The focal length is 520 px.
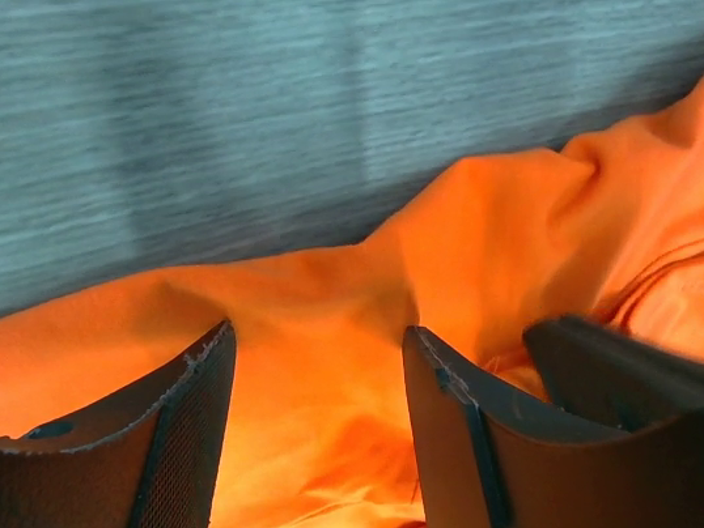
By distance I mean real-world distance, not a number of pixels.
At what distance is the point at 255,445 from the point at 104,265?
0.250ft

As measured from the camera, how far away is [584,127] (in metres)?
0.17

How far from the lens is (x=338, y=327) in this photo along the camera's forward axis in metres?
0.15

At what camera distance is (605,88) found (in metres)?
0.17

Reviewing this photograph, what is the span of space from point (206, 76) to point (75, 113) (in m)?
0.03

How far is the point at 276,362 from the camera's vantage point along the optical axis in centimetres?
15.3

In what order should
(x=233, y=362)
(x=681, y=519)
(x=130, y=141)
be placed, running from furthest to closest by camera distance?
(x=233, y=362) > (x=130, y=141) > (x=681, y=519)

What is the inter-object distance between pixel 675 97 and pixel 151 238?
0.18 m

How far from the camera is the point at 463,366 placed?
0.353 feet

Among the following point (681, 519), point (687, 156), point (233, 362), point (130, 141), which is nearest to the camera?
point (681, 519)

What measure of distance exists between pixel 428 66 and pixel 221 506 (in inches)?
6.12

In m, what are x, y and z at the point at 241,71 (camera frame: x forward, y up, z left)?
(0.120, 0.045, 0.026)

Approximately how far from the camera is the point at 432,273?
0.16 meters

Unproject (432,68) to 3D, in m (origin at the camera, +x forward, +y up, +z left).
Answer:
(0.140, 0.053, -0.022)

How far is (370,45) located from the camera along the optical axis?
13.0cm

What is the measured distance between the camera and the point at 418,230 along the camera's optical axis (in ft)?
0.49

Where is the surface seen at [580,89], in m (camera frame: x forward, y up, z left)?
(0.163, 0.055, -0.072)

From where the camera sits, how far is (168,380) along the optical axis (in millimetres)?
96

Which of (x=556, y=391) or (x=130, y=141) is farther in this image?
(x=556, y=391)

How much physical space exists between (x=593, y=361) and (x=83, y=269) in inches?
5.72

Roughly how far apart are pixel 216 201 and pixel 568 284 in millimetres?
120

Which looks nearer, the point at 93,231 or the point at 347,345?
the point at 93,231

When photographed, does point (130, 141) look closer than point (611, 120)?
Yes
